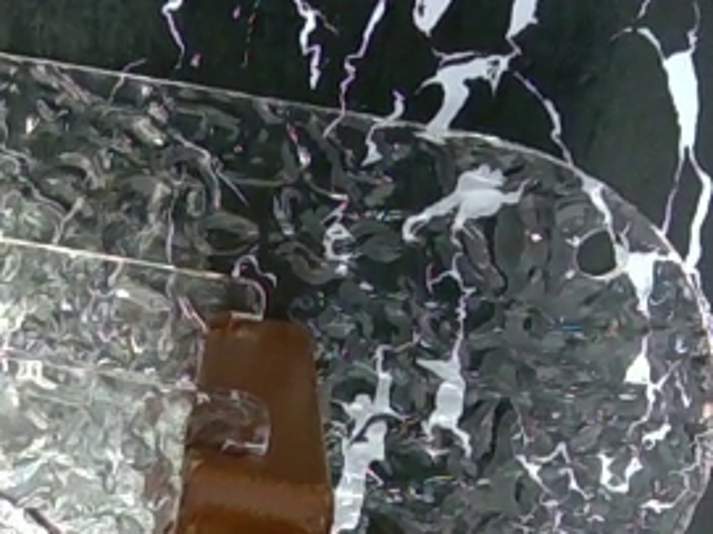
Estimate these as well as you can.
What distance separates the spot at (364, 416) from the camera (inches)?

The camera is 8.2 in from the spot at (364, 416).

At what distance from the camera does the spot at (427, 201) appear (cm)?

Roughly 20.0 cm from the viewpoint.

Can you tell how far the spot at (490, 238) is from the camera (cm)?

Roughly 20.3 cm from the viewpoint.

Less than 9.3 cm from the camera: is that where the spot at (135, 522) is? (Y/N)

N

